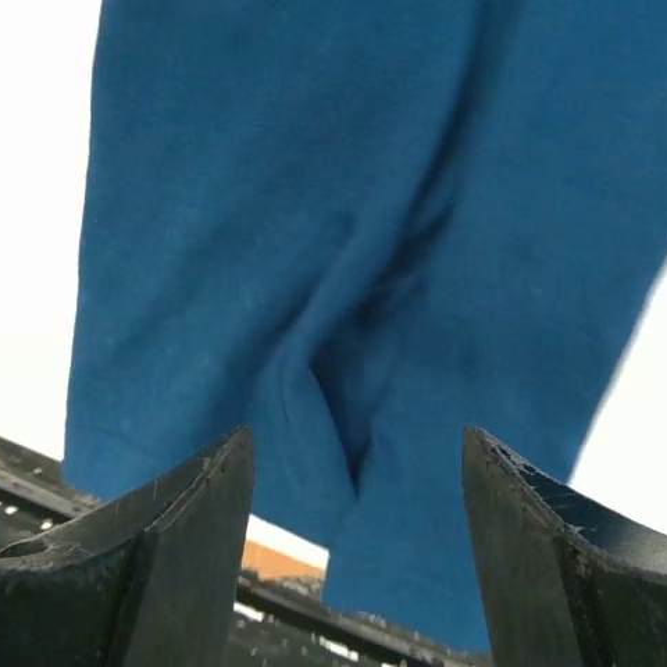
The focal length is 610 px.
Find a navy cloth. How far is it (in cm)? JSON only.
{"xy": [395, 177], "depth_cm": 19.6}
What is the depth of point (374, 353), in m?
0.213
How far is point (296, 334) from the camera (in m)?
0.215
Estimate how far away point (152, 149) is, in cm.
20.4
